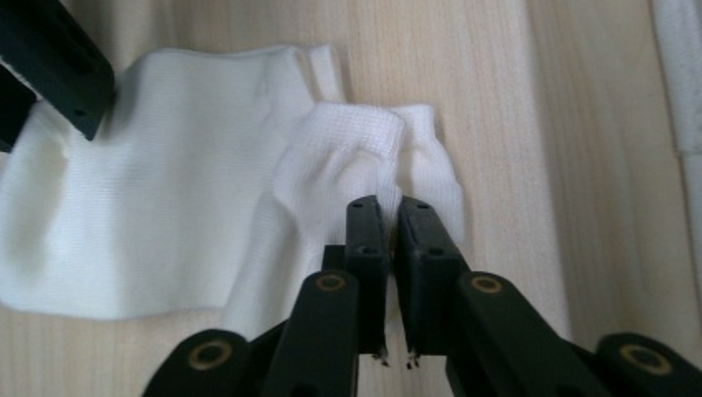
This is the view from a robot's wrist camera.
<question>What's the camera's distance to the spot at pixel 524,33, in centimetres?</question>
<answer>About 11.9 centimetres</answer>
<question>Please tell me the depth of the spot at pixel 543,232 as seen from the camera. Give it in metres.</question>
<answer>About 0.115 metres</answer>
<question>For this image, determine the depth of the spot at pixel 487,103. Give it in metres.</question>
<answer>About 0.119 metres</answer>
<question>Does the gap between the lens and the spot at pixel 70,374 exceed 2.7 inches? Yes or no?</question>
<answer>Yes</answer>
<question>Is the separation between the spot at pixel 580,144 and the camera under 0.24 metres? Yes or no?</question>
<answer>Yes</answer>
